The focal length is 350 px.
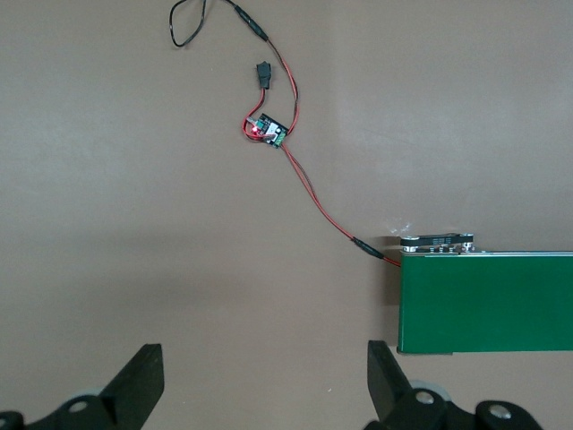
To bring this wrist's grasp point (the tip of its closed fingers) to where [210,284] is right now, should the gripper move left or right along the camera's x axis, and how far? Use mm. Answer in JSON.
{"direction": "left", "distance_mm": 120}

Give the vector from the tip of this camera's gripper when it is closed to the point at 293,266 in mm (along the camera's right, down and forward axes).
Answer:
(17, 16, 409)

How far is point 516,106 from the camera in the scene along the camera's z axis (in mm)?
549

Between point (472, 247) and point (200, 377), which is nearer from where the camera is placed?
point (472, 247)

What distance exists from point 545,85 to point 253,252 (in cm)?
53.7

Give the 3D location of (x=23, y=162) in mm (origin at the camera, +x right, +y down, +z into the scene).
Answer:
(-423, -90, 547)

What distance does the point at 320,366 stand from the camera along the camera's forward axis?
23.37 inches

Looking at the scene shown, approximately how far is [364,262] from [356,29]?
1.206ft

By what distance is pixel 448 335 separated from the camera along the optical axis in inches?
20.42

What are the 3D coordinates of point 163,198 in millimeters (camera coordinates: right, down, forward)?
(-203, -33, 558)

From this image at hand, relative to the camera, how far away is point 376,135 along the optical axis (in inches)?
21.72

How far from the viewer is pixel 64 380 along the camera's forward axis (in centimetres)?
58.9

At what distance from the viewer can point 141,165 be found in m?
0.551

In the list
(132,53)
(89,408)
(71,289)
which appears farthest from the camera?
(71,289)

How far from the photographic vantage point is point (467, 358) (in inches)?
23.42

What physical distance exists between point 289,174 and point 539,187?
0.411 meters

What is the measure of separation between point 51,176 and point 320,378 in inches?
21.86

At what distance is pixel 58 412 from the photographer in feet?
0.333

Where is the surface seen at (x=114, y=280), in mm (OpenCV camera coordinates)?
(-290, 102, 571)

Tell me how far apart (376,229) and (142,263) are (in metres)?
0.388

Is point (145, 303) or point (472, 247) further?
point (145, 303)

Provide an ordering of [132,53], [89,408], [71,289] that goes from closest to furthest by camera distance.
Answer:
[89,408] < [132,53] < [71,289]

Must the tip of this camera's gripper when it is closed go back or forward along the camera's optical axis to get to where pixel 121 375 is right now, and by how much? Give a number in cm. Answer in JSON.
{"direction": "back", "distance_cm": 4.2}

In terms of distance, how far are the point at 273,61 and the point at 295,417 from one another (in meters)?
0.597

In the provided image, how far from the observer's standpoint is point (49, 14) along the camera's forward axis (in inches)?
20.61

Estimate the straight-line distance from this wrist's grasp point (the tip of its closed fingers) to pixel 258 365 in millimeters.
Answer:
469
